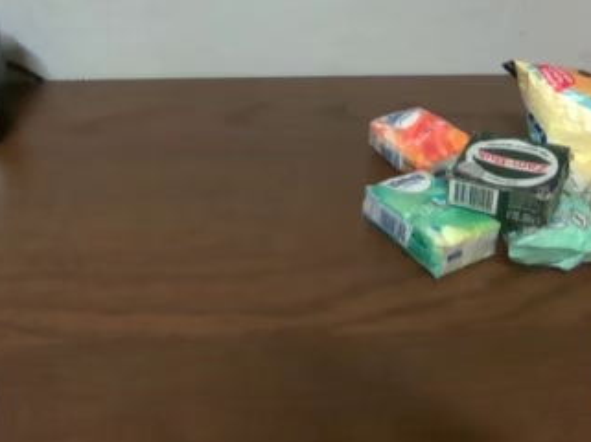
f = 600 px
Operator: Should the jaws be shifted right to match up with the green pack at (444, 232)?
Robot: Yes.
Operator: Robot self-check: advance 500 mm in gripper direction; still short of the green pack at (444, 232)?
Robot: No.
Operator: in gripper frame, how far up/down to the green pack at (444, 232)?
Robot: Down: 114 mm.
